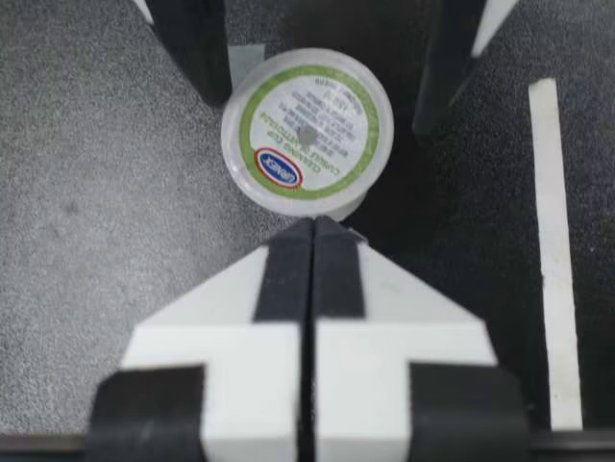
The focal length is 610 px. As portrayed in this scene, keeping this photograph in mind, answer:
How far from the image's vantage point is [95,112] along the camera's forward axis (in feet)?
0.75

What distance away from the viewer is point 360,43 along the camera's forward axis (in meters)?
0.22

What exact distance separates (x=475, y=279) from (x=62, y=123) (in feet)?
0.52

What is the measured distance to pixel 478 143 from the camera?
0.670 ft

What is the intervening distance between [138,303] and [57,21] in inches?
4.67

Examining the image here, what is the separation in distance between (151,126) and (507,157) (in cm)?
12.6

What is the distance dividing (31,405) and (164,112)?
0.11 metres

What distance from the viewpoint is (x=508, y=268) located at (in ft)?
0.64

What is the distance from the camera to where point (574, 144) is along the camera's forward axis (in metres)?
0.20

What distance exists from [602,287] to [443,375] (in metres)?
0.15

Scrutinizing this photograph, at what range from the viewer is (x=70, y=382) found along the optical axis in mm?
206

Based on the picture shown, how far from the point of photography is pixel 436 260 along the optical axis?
19.8cm

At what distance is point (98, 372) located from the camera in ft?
0.67

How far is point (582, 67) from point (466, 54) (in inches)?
3.64

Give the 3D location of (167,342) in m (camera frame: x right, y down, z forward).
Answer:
(-0.016, 0.012, 0.070)

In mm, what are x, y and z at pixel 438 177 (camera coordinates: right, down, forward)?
(45, -21, 204)

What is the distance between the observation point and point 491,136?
0.20 metres

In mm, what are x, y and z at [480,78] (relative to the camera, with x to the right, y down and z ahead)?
(60, -55, 209)
